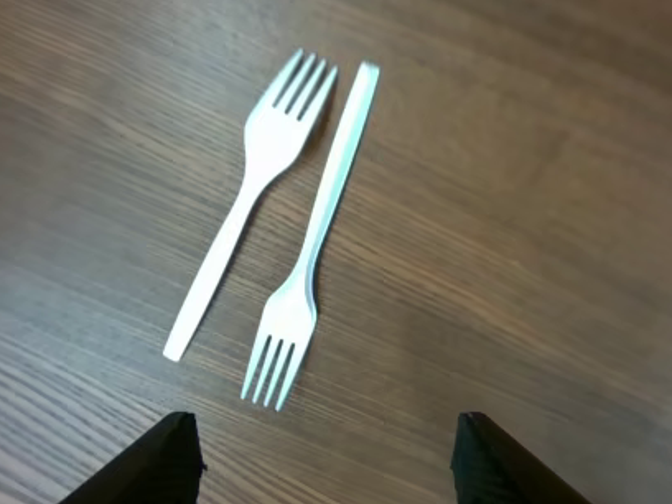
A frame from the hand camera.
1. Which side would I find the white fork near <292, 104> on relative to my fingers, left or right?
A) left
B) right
A
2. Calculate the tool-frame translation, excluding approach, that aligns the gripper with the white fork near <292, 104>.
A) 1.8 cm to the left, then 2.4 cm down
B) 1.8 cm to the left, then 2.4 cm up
B
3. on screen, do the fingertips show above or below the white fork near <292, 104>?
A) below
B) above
A
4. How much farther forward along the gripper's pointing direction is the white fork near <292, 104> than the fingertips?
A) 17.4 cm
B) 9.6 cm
A
